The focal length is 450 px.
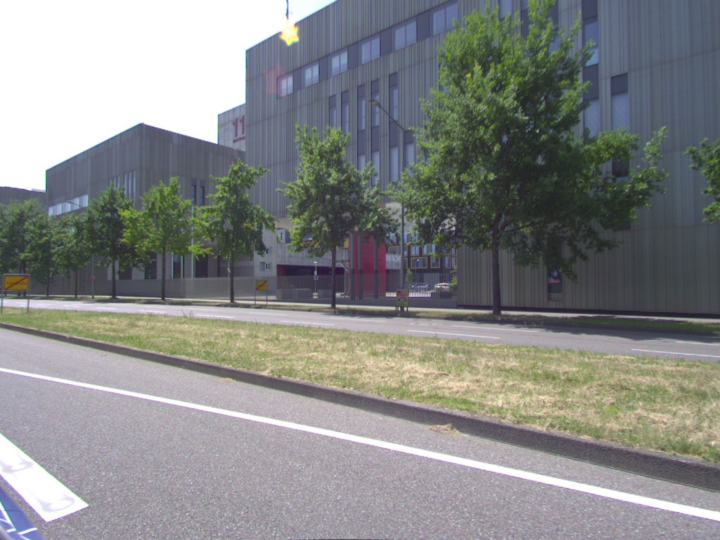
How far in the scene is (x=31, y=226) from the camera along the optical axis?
62.5 m

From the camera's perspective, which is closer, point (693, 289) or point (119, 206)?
point (693, 289)

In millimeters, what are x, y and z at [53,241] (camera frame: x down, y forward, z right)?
(-3424, 55495, -38613)

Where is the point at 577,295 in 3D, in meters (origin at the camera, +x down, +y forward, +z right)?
(1.32, 24.26, 11.55)

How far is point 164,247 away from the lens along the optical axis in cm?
3607

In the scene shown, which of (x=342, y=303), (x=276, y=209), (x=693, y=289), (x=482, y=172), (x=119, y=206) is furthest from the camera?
(x=119, y=206)

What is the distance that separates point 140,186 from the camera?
56326 mm

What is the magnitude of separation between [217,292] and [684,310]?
3778cm

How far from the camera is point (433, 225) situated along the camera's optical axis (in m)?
21.5

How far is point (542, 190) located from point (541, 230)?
640 centimetres

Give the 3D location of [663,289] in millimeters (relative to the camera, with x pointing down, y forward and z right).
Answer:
(886, 21903, 14496)

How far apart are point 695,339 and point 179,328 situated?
1436 cm

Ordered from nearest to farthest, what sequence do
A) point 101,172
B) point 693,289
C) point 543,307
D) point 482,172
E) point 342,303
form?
point 482,172
point 693,289
point 543,307
point 342,303
point 101,172

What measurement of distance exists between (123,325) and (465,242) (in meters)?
16.3

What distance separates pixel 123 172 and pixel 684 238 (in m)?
61.1

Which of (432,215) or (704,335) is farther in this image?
(432,215)

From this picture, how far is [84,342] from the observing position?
9882mm

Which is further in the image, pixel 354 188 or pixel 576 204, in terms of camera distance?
pixel 354 188

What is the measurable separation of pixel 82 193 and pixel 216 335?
71095 mm

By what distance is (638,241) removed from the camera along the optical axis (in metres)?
22.6

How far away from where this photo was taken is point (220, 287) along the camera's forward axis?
44.7 metres

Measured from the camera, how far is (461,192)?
21567 millimetres

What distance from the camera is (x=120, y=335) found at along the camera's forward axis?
35.4 feet
